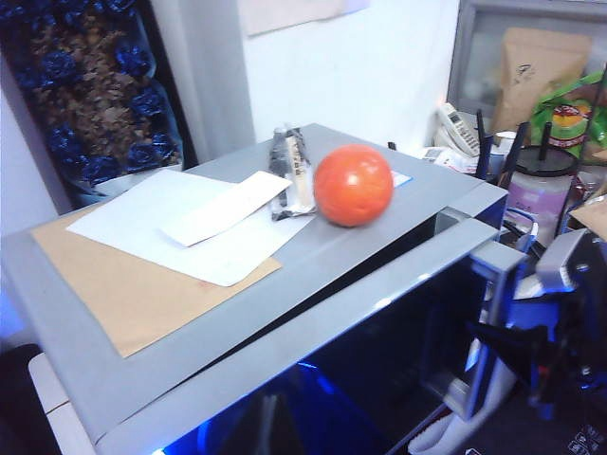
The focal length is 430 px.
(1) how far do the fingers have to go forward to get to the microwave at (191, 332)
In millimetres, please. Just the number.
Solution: 175
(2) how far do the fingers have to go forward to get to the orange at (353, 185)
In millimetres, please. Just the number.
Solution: 284
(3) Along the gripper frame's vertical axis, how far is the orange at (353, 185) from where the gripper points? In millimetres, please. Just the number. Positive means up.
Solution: -70
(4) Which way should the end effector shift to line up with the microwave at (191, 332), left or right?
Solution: left
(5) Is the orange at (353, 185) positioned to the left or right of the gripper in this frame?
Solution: right
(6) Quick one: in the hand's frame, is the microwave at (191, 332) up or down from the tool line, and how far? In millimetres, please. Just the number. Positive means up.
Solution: -141
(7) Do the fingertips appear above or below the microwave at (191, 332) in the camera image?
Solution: below
